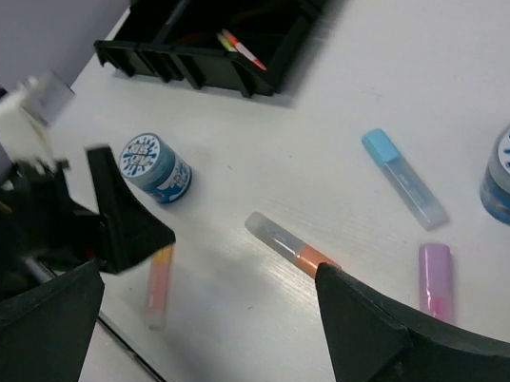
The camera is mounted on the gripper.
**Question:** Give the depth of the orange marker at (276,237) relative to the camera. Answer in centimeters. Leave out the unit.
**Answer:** 39.5

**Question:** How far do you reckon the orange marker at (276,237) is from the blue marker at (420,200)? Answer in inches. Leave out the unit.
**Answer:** 5.5

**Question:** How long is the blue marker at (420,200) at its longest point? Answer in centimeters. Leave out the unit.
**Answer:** 11.5

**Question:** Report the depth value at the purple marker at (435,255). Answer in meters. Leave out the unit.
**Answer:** 0.311

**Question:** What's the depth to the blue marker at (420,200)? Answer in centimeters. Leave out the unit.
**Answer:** 34.1

